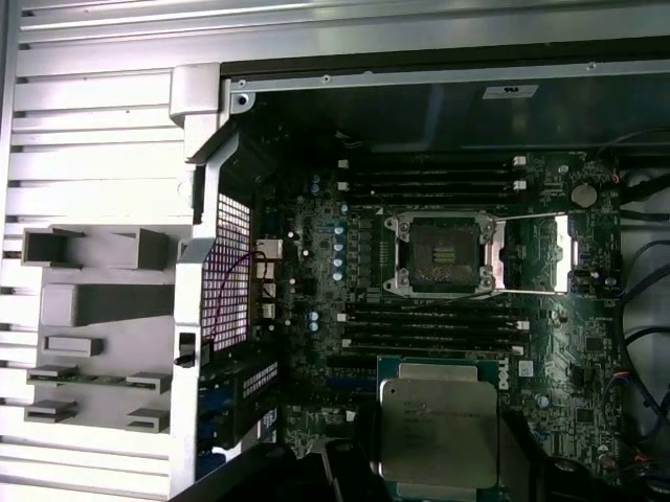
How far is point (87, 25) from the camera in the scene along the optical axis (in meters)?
0.438

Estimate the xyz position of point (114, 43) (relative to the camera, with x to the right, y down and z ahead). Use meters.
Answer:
(-0.229, -0.226, 0.430)

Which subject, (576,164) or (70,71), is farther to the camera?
(70,71)

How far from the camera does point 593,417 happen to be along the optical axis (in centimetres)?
32.1

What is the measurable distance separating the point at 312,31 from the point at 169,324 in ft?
1.017

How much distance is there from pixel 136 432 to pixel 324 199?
27.1 cm

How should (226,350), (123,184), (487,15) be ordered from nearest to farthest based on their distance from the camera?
(226,350), (487,15), (123,184)

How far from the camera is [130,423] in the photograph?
1.239 ft

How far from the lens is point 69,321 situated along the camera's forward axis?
0.267m

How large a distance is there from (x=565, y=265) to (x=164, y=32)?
1.412 ft

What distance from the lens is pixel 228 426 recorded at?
263 millimetres

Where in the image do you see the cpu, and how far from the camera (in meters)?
(439, 431), 0.141 meters

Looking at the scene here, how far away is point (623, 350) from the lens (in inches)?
12.38

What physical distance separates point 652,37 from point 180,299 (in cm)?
27.4

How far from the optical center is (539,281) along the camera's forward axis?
33.5cm

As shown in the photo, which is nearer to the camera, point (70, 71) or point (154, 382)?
point (154, 382)

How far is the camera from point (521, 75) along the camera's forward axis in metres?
0.210

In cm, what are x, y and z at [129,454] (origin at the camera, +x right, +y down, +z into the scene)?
(-19.5, 18.7, 39.4)
